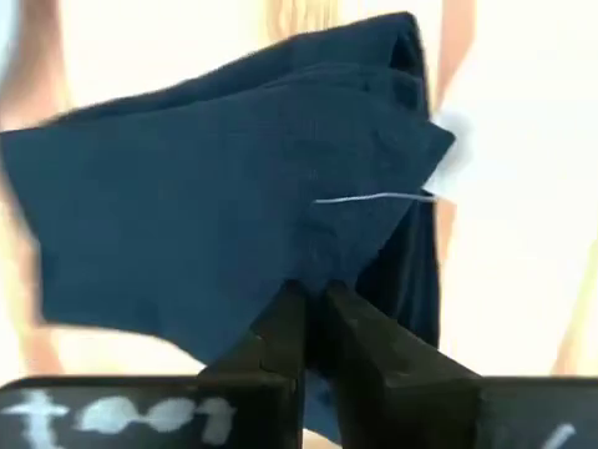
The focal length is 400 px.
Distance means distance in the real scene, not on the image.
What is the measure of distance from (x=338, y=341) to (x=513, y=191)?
0.160 metres

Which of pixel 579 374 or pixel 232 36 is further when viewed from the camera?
pixel 579 374

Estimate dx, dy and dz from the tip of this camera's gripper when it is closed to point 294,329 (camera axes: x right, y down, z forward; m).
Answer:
(-0.006, -0.001, -0.035)

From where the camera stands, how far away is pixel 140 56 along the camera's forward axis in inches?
7.55

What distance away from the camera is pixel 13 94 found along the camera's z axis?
199 millimetres

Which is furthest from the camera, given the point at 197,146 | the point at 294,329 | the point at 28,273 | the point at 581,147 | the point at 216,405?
the point at 28,273

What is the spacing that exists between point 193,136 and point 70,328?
155 millimetres

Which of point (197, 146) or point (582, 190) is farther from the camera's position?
point (582, 190)

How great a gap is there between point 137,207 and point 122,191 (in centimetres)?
1.1

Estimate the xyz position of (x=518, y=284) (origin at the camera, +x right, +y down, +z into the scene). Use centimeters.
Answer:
(11.6, 3.2, 21.7)

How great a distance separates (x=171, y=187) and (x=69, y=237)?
7.0 centimetres

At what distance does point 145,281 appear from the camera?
20.9cm

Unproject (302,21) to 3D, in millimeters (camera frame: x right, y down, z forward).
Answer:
(1, -92, 184)

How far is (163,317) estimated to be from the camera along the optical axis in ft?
0.703

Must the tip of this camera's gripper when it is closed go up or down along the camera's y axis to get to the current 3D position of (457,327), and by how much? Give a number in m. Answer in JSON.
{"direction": "down", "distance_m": 0.037}

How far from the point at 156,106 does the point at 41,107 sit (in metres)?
0.068

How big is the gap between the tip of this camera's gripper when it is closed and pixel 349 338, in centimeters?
3.6

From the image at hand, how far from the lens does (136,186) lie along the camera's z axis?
0.627 ft

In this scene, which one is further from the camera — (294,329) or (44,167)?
(44,167)

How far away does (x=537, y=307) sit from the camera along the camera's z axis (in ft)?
0.725

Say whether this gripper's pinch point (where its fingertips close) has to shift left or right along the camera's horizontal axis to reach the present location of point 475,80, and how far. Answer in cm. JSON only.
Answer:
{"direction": "right", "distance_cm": 7.5}

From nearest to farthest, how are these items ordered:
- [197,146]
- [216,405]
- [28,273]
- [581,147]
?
[216,405]
[197,146]
[581,147]
[28,273]

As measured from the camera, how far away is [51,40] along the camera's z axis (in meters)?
0.191

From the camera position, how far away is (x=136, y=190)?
192mm

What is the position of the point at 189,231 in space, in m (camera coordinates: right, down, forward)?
(-0.052, 0.003, 0.188)

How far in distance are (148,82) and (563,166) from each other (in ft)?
0.671

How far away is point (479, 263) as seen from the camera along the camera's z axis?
0.706ft
